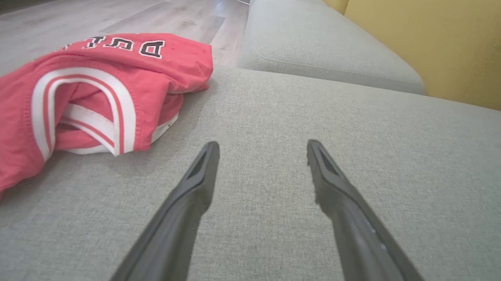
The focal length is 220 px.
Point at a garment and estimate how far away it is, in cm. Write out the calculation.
Position in the image: (90, 91)
Edges: (60, 49), (101, 152)
Size in the image = sqrt((101 - 60)**2 + (152 - 49)**2) = 111 px
Physical size ~ 10.2 cm
Depth = focal length * physical size / size in the image = 220 * 10.2 / 111 = 20.2 cm
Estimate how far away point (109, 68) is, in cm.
21.7
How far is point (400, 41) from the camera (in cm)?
85.5
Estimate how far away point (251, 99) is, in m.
0.326
